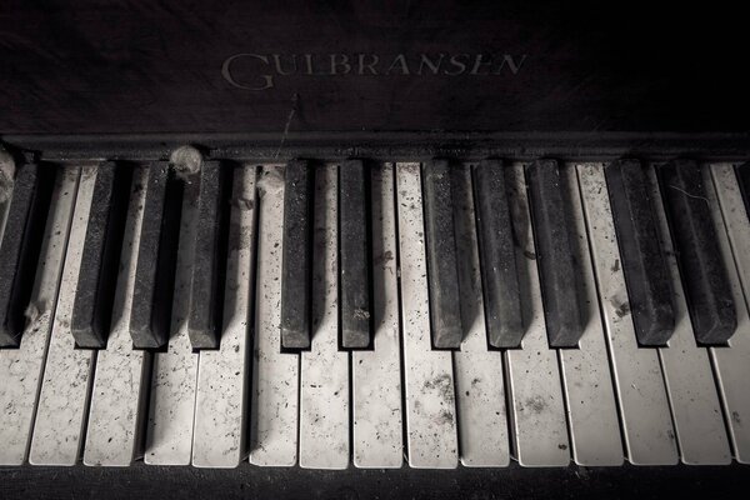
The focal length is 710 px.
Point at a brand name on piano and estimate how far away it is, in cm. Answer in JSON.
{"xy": [361, 66], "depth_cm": 30.7}
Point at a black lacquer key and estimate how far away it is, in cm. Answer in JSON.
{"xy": [354, 255], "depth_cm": 33.1}
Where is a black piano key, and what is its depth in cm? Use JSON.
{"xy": [296, 255], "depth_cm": 33.1}
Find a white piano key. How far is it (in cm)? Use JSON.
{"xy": [419, 341], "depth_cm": 32.7}
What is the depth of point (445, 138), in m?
0.348
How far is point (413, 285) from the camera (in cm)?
33.5
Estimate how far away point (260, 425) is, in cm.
31.9
